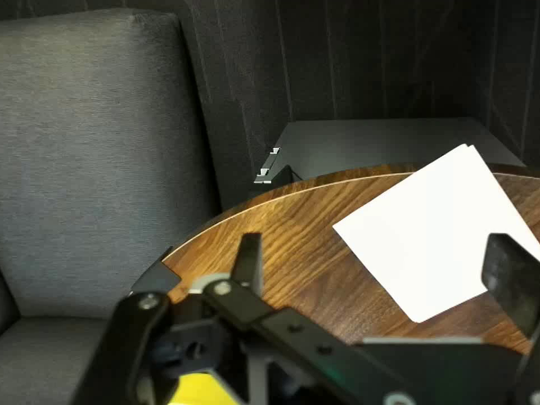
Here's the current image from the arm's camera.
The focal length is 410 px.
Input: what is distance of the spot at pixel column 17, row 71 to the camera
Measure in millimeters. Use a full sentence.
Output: The camera is separated from the spot at pixel column 17, row 71 by 1024 mm.
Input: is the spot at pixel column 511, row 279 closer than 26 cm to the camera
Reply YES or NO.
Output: YES.
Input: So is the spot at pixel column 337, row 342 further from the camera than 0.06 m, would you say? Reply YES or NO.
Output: YES.
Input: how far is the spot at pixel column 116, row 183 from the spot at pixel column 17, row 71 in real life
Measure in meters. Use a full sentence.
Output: The spot at pixel column 116, row 183 lies at a distance from the spot at pixel column 17, row 71 of about 0.340 m.
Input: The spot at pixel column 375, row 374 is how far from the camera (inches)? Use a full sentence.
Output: The camera sees the spot at pixel column 375, row 374 at a depth of 2.9 in.
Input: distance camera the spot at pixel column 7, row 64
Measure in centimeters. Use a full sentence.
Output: The spot at pixel column 7, row 64 is at a depth of 102.1 cm.
